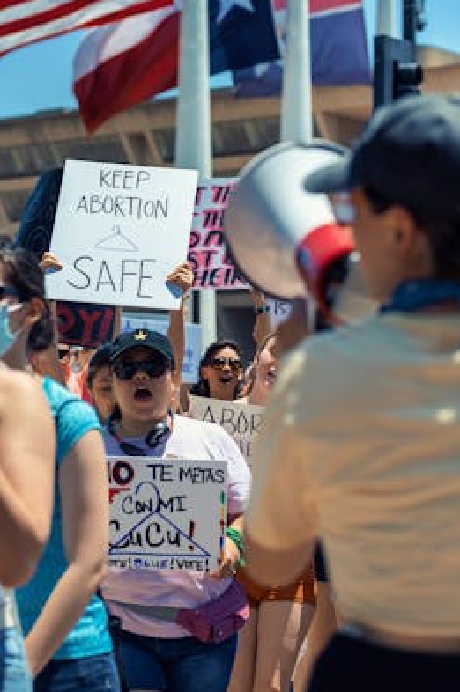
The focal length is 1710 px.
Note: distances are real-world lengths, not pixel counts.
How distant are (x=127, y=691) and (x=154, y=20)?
52.7ft

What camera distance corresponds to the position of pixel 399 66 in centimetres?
750

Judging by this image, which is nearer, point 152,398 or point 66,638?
point 66,638

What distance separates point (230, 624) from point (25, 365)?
204 cm

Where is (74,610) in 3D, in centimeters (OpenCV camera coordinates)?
(-33, 56, 365)

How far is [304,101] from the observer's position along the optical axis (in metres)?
22.4

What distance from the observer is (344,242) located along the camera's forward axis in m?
2.51

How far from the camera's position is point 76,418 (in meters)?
3.83

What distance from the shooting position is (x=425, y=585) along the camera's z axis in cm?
221

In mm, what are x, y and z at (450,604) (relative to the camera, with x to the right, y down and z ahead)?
(284, 334, 2207)

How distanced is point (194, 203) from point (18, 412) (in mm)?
6576

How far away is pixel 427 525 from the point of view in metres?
2.22

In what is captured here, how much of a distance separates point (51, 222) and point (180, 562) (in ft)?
10.9

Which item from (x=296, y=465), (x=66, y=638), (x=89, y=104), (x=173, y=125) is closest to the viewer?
(x=296, y=465)

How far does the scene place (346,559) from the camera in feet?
7.54

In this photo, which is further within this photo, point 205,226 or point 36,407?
point 205,226

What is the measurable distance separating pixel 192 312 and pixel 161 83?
10.5 ft

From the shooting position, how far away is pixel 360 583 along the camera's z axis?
89.4 inches

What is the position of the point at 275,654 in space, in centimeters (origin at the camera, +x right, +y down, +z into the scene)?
(19, 126, 699)

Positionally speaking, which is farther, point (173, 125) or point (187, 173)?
point (173, 125)

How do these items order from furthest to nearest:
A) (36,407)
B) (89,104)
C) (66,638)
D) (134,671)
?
(89,104) → (134,671) → (66,638) → (36,407)

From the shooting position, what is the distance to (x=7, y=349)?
3.80m

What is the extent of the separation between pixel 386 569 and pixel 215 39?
19725 millimetres
